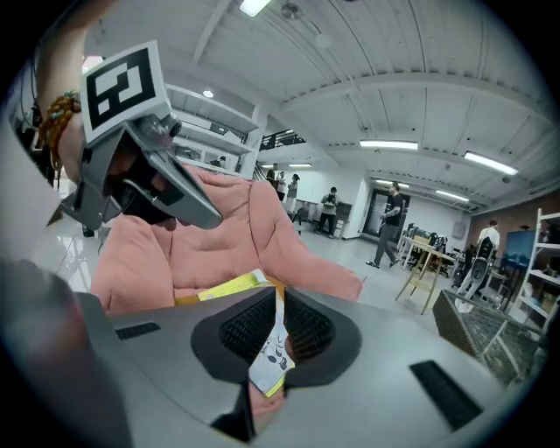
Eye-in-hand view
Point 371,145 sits 2.29 m from the camera.
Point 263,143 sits 6.75 m from the camera.
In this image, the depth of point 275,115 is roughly 2.47 m.
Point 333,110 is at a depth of 2.16 m.
